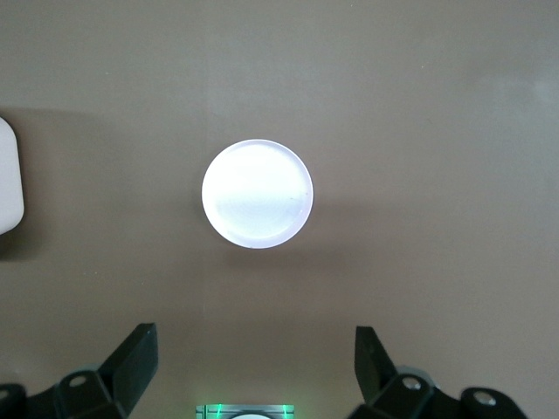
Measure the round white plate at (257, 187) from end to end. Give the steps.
True size ≈ 18.5 cm
Endpoints: (202, 194), (312, 194)
Size in the image = 312 - 202 = 110 px
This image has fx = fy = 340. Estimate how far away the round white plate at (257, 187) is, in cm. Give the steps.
Distance from the camera = focal length * true size / size in the image = 340 * 18.5 / 110 = 57.2 cm
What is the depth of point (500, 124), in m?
0.575
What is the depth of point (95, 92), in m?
0.538
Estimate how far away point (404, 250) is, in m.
0.617
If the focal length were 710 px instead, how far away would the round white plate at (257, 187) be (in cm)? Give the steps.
Distance from the camera = focal length * true size / size in the image = 710 * 18.5 / 110 = 119.4 cm
